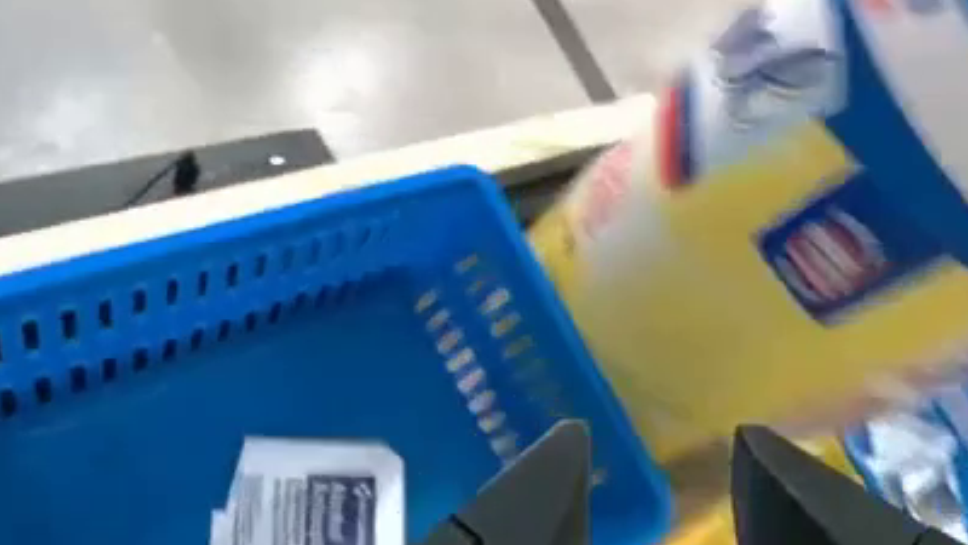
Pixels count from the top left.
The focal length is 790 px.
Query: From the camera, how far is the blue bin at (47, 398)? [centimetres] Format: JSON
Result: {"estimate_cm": 18.2}
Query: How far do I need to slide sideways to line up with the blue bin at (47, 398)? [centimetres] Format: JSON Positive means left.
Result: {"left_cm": 14.0}
